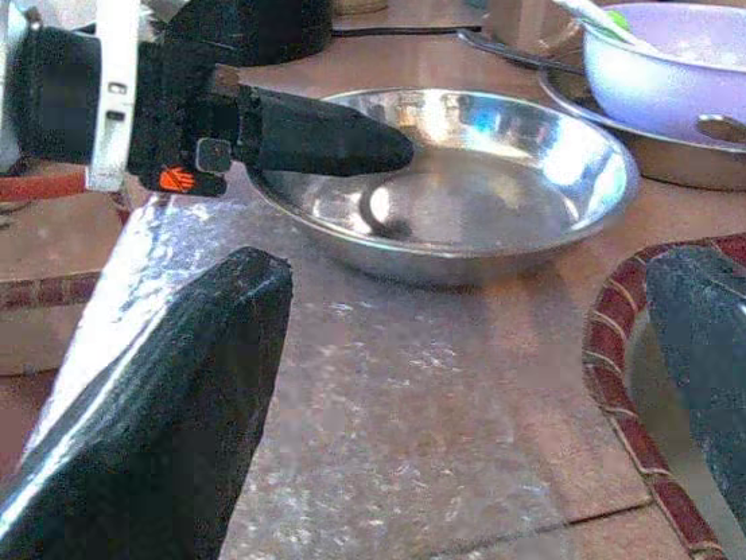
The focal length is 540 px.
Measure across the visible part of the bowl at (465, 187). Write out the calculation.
Actual size ≈ 14.3 cm
Endpoints: (257, 187), (636, 187)
Size in pixels = 636 - 257 = 379 px
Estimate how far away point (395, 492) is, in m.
0.14
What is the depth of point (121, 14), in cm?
17.5
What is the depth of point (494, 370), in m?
0.17
